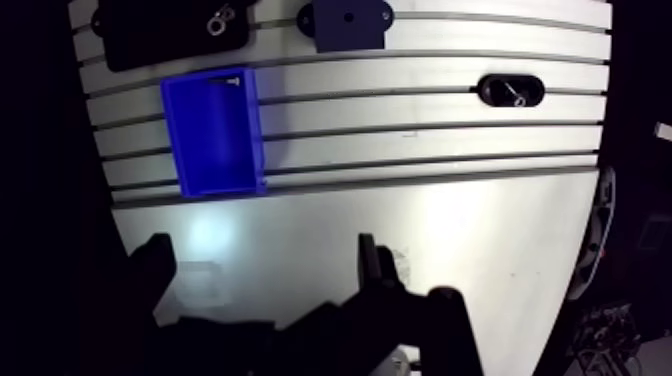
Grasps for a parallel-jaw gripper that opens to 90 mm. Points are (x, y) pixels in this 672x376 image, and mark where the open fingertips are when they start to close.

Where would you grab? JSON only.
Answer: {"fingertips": [[514, 119], [520, 68]]}

